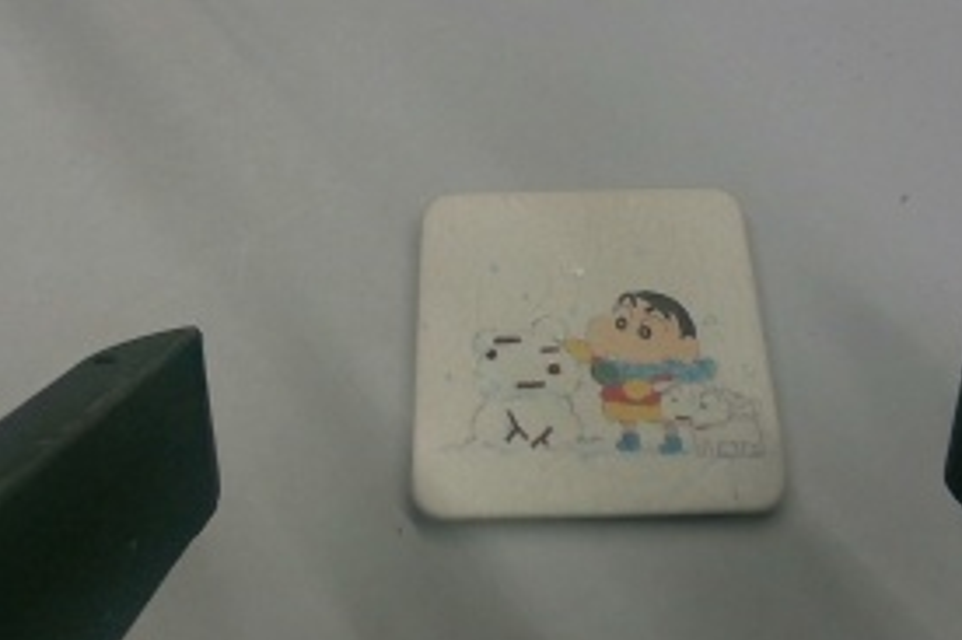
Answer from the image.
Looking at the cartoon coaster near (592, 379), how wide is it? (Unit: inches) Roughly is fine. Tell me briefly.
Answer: The estimated width of the cartoon coaster near (592, 379) is 2 in.
